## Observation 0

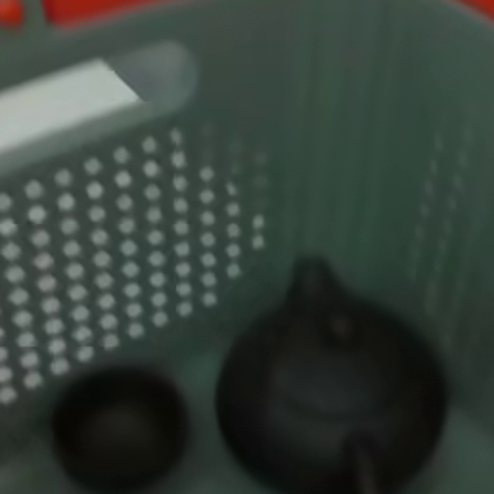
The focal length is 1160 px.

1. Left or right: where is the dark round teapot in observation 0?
right
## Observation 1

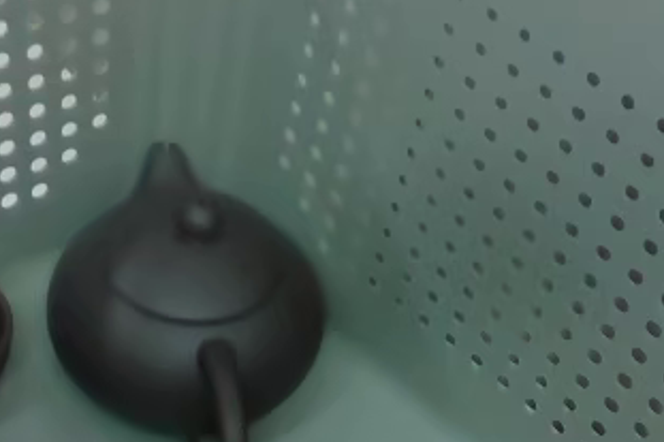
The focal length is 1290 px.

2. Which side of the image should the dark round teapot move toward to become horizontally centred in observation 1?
right
